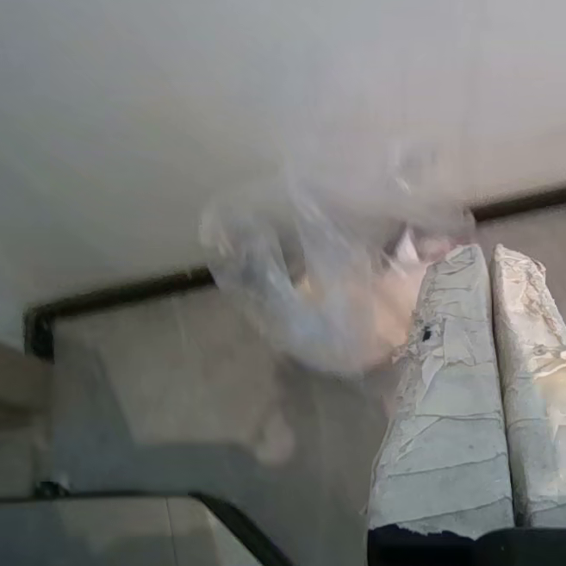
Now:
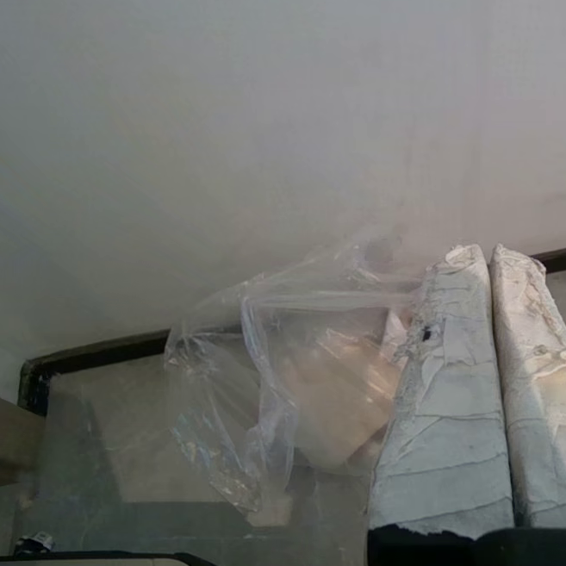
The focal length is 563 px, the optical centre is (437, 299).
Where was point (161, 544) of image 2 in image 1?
[175, 480]
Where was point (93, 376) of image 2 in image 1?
[96, 322]
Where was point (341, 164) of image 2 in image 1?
[335, 99]
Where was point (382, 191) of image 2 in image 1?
[379, 128]
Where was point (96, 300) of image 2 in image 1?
[92, 245]
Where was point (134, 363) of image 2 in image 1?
[136, 308]
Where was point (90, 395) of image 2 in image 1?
[95, 340]
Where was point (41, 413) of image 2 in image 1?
[48, 358]
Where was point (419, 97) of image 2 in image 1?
[414, 26]
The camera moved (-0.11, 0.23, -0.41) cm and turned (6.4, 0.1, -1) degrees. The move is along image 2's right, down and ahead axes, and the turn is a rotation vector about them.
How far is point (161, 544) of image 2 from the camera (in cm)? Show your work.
Match in image 1: (175, 480)
Lens distortion: small
Corrected for the turn = (175, 480) rotated by (-6.4, -0.1, 1) degrees = (159, 548)
Disparity in y = 548 - 544 = 4 px, too small to triangulate
Depth by eye ≈ 69.3 cm
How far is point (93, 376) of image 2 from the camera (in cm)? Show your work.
Match in image 1: (96, 322)
Lens distortion: small
Corrected for the turn = (96, 322) rotated by (-6.4, -0.1, 1) degrees = (90, 380)
Disparity in y = 380 - 376 = 4 px, too small to triangulate
Depth by eye ≈ 80.2 cm
